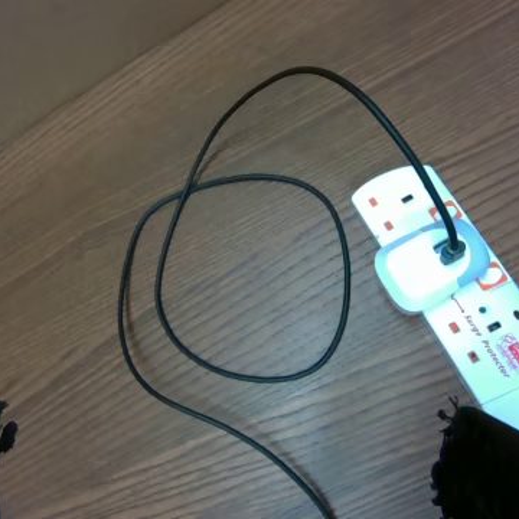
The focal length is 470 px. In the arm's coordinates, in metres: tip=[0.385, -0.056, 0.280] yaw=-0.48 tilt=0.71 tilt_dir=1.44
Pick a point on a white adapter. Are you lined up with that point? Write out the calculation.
White adapter: pixel (426, 267)
Going straight down, the gripper lands at: (330, 384)
Gap right in the image ~ 0.070 m
Gap up in the image ~ 0.076 m
Image right, in the arm's axes = (cos(yaw), sin(yaw)) = (cos(-0.48), sin(-0.48)) = (0.887, -0.462)
Image up, in the arm's axes = (-sin(yaw), cos(yaw)) = (0.462, 0.887)
Move = gap right * image right + gap up * image up = 0.070 * (0.887, -0.462) + 0.076 * (0.462, 0.887) = (0.097, 0.035) m
New position = tip + move = (0.385, -0.056) + (0.097, 0.035) = (0.482, -0.021) m
Distance to move = sqrt(0.097**2 + 0.035**2) = 0.103 m
Lined up (within 0.02 m)? 0.103 >= 0.02, so no
